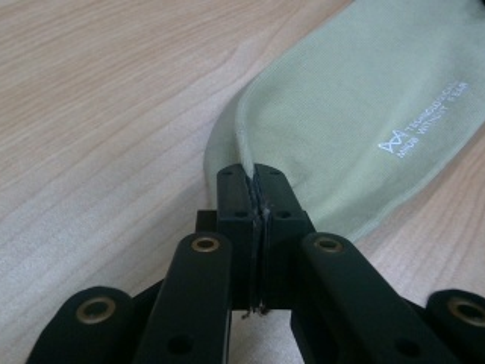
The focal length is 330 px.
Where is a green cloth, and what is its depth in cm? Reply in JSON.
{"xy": [362, 109], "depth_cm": 12.2}
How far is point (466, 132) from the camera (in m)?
0.121
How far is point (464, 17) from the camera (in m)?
0.153
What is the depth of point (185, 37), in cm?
14.6
